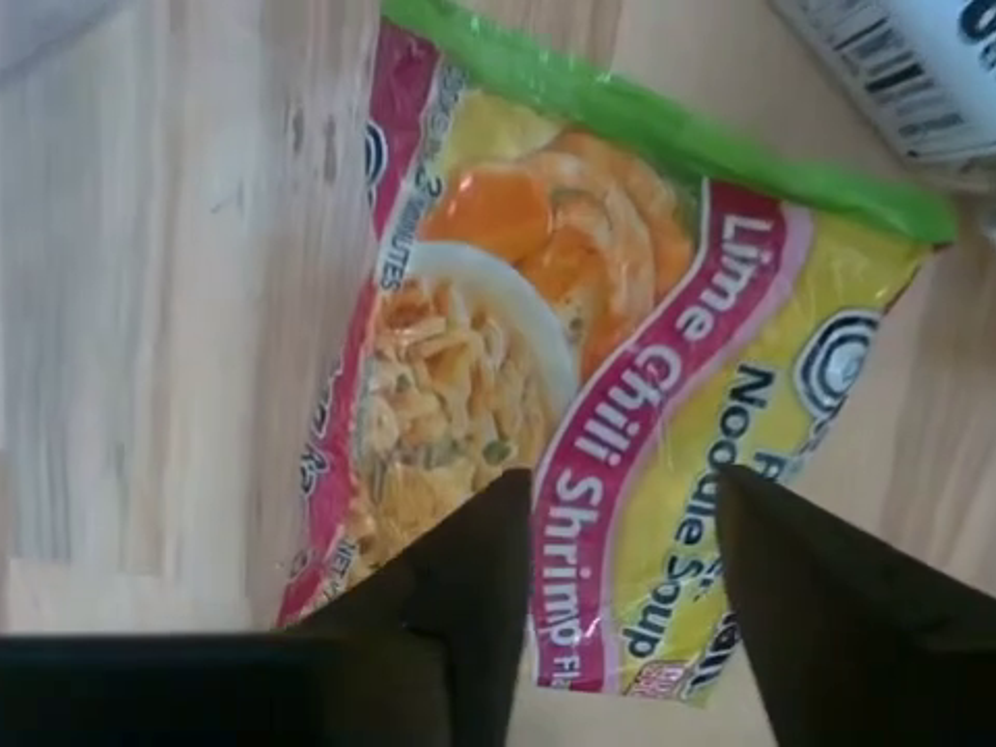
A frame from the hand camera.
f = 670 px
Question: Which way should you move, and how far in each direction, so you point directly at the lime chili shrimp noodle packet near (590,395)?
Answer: left: 0.7 cm / up: 0.6 cm

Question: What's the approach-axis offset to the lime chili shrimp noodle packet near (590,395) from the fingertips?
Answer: 3.0 cm

